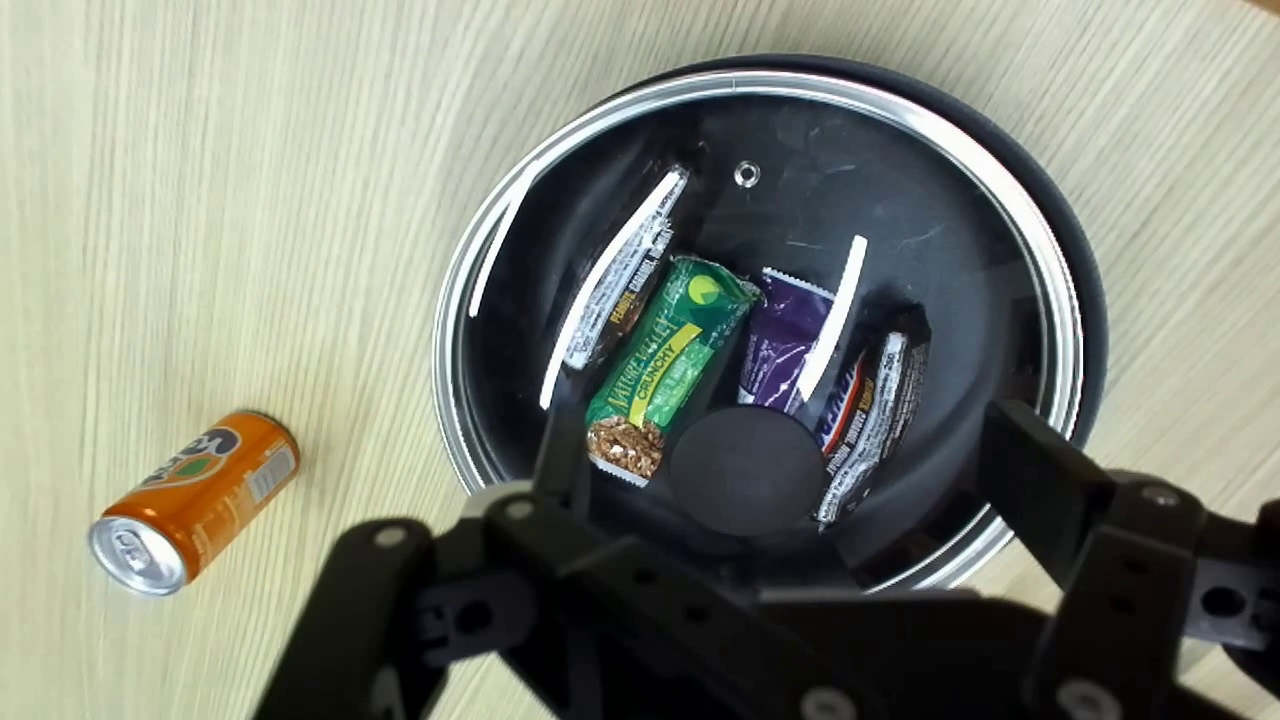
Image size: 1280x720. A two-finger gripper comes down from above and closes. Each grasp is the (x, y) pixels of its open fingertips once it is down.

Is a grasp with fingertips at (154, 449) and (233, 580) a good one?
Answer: Yes

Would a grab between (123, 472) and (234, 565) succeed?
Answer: Yes

